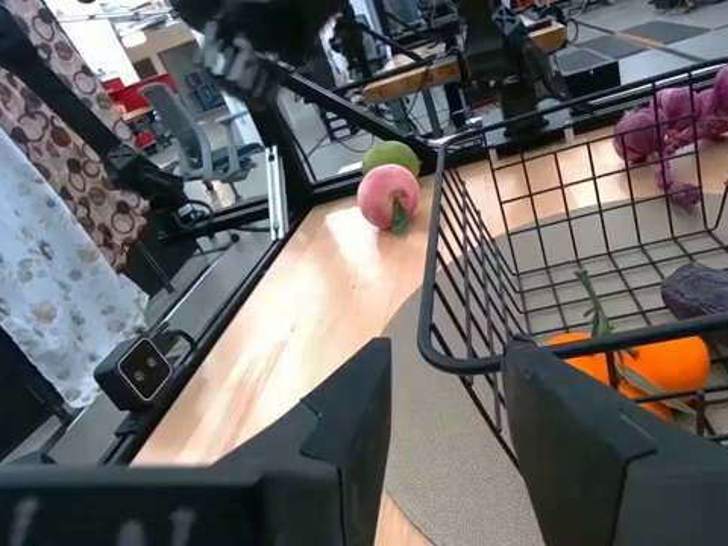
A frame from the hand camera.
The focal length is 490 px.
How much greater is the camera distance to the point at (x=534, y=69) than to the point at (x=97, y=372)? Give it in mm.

252

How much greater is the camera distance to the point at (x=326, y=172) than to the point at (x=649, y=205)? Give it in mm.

478

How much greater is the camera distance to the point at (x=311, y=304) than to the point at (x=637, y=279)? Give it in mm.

165

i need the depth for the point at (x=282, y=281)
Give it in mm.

593

